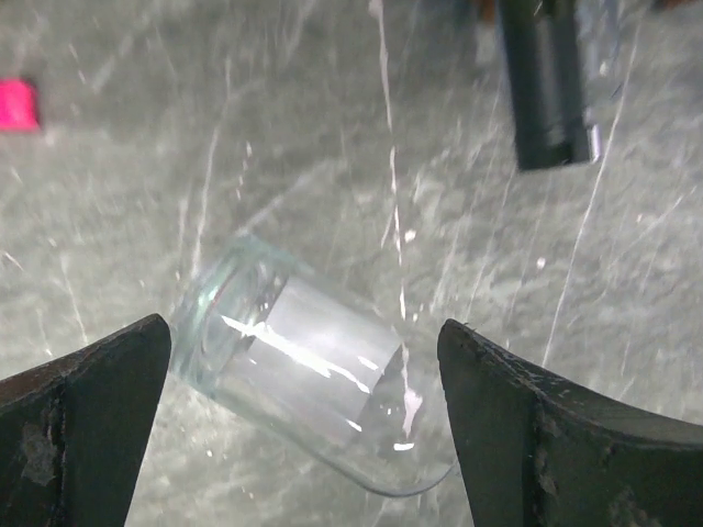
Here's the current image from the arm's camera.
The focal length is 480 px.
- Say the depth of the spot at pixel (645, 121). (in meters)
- 0.397 meters.
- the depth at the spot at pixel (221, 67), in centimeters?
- 30.5 centimeters.
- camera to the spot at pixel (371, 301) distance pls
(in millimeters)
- 345 millimeters.
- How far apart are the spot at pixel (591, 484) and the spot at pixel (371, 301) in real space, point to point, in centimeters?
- 28.0 centimeters.
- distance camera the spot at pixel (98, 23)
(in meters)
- 0.283 meters.
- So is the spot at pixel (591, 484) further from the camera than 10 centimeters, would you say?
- No.
